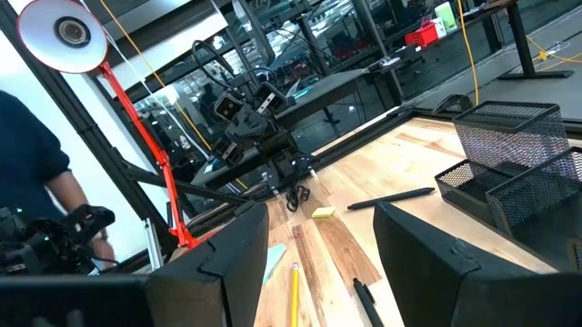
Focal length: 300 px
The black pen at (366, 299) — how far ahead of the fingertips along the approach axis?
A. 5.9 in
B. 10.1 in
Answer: A
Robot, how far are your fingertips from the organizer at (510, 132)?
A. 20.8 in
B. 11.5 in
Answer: B
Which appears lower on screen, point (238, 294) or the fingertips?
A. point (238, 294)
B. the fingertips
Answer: A
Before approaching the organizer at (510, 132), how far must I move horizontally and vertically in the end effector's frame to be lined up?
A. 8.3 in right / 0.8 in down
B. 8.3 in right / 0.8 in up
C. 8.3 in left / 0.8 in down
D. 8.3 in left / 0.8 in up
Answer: A
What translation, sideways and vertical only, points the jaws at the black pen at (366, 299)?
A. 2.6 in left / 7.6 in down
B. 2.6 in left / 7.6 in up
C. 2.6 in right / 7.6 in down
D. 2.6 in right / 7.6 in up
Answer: C
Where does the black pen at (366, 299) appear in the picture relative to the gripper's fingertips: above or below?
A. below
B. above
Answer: A
